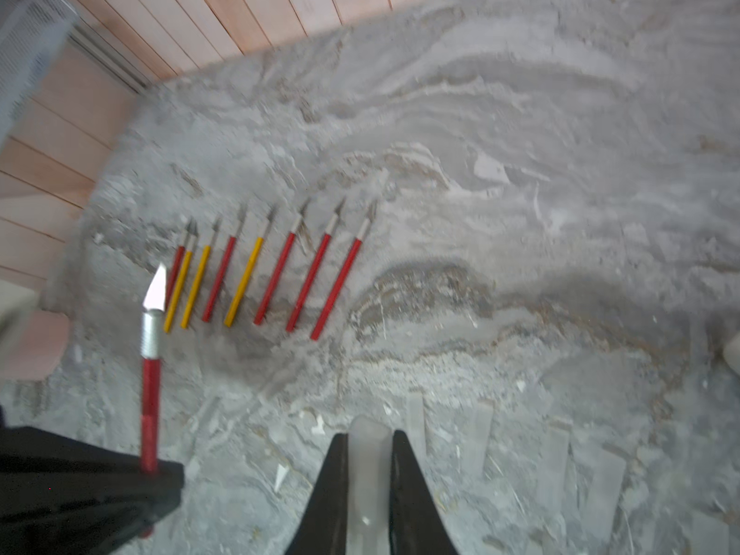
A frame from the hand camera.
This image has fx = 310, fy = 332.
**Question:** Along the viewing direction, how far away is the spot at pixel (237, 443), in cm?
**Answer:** 28.8 cm

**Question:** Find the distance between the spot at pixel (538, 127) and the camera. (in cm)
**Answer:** 26.3 cm

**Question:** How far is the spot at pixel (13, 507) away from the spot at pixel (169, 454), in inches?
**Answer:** 8.9 in

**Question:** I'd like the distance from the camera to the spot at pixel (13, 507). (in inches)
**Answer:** 4.6 in

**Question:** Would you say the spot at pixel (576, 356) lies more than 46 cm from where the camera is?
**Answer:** No

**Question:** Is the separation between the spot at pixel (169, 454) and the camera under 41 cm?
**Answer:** Yes

